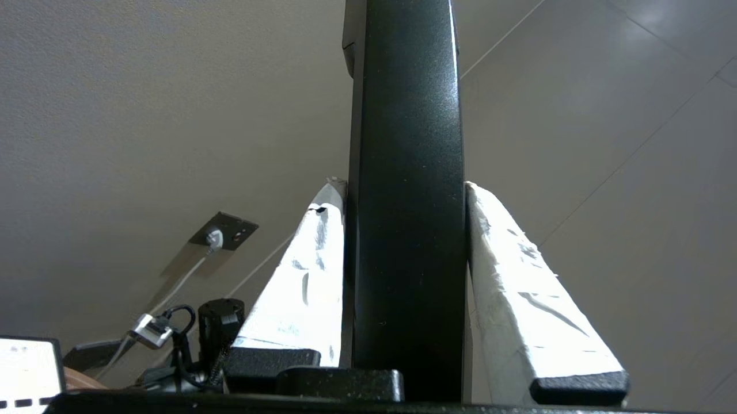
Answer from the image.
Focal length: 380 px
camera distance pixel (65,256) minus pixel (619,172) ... -43 centimeters
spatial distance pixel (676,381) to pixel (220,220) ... 108 centimeters
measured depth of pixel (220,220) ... 78 centimeters
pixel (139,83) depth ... 44 centimeters
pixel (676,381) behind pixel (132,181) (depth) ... 34 centimeters
